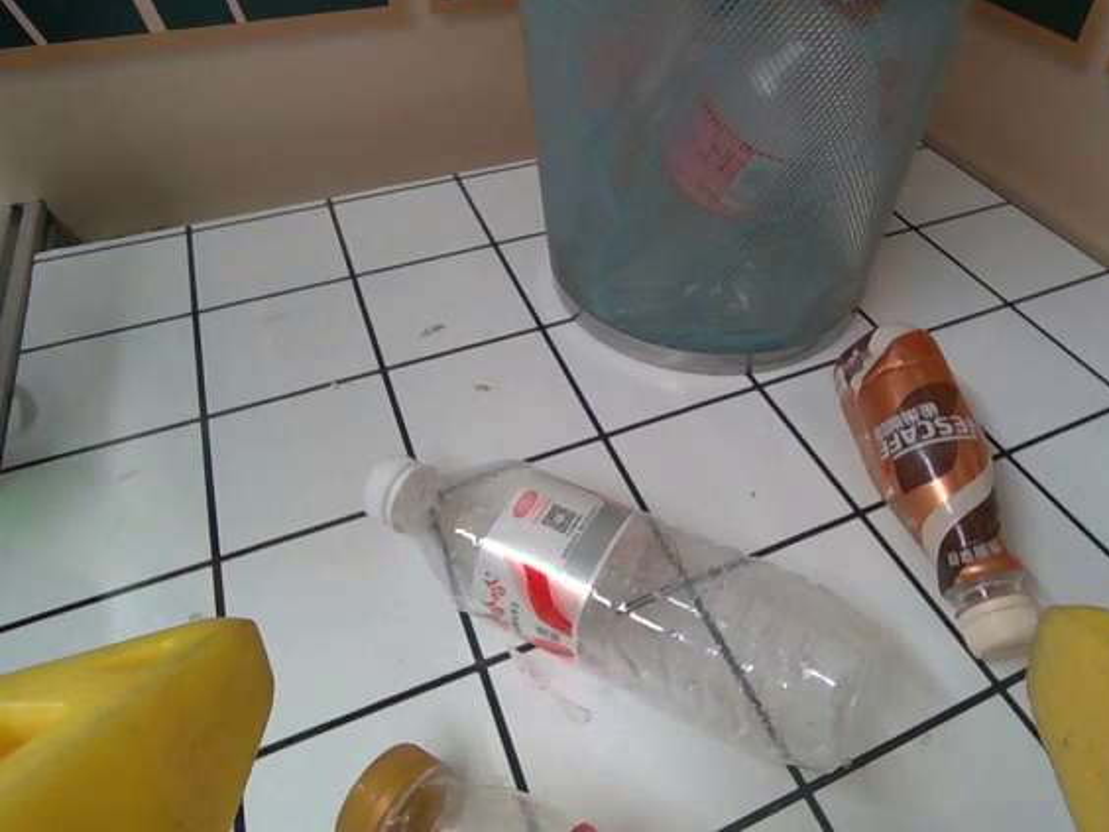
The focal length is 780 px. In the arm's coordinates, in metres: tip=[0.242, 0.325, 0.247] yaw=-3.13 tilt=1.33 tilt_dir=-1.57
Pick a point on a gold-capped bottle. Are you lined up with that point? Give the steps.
Gold-capped bottle: pixel (404, 789)
Going straight down, the gripper lands: below the picture
Gap right in the picture: about -0.068 m
Gap up in the picture: about 0.055 m
Picture right, in the arm's axes = (cos(yaw), sin(yaw)) = (cos(-3.13), sin(-3.13)) = (-1.000, -0.012)
Picture up, in the arm's axes = (-sin(yaw), cos(yaw)) = (0.012, -1.000)
Move = gap right * picture right + gap up * picture up = -0.068 * (-1.000, -0.012) + 0.055 * (0.012, -1.000) = (0.069, -0.054) m
New position = tip + move = (0.242, 0.325) + (0.069, -0.054) = (0.311, 0.271) m
Length of the move = sqrt(0.069^2 + (-0.054)^2) = 0.088 m
Lined up (within 0.02 m)? 0.088 >= 0.02, so no
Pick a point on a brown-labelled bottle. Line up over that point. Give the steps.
Brown-labelled bottle: pixel (925, 459)
Going straight down, the gripper lands: below the picture
Gap right in the picture: about 0.143 m
Gap up in the picture: about 0.197 m
Picture right, in the arm's axes = (cos(yaw), sin(yaw)) = (cos(-3.13), sin(-3.13)) = (-1.000, -0.012)
Picture up, in the arm's axes = (-sin(yaw), cos(yaw)) = (0.012, -1.000)
Move = gap right * picture right + gap up * picture up = 0.143 * (-1.000, -0.012) + 0.197 * (0.012, -1.000) = (-0.141, -0.199) m
New position = tip + move = (0.242, 0.325) + (-0.141, -0.199) = (0.101, 0.126) m
Length of the move = sqrt((-0.141)^2 + (-0.199)^2) = 0.244 m
Lined up to begin with (within 0.02 m)? 0.244 >= 0.02, so no
